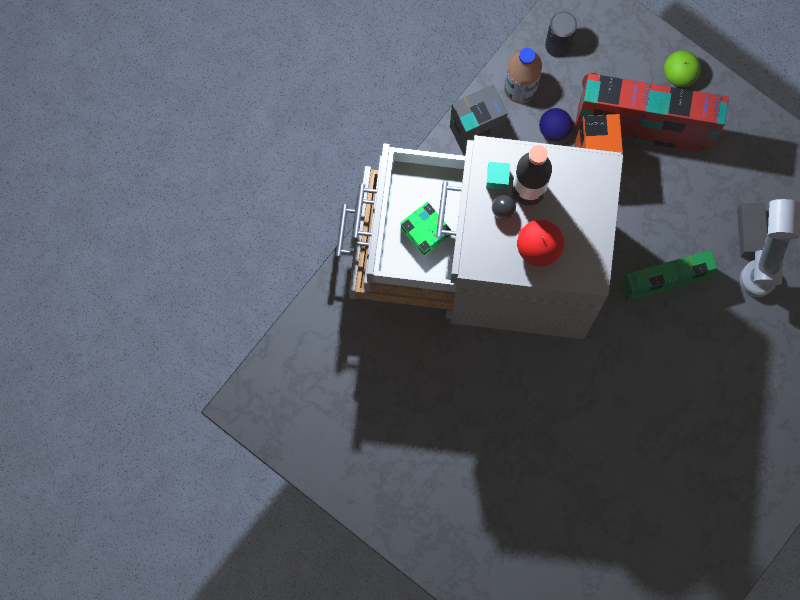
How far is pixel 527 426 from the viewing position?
12.035 ft

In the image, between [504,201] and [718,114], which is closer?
[504,201]

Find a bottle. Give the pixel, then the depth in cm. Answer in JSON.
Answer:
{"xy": [522, 76], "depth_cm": 364.6}

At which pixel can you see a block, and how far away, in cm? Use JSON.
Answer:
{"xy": [498, 175], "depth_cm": 328.0}

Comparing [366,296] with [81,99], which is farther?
[81,99]

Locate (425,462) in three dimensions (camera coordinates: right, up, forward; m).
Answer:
(0.050, -0.317, 3.654)

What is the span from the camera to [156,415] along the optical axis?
4.59 m

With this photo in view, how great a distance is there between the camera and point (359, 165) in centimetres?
471.5

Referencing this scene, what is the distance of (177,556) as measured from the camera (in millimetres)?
4523

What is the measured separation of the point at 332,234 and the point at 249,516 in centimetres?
72.8

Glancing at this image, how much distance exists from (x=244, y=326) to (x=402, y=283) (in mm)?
1264

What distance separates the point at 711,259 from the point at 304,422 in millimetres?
853

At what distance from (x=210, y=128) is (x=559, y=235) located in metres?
1.71

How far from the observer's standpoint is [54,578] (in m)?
4.51

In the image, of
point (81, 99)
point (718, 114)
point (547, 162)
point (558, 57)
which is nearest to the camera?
point (547, 162)

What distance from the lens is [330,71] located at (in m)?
4.76

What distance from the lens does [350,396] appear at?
3.68 metres

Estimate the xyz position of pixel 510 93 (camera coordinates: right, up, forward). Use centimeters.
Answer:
(22.1, 41.4, 376.0)

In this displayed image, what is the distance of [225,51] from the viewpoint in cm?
477.3
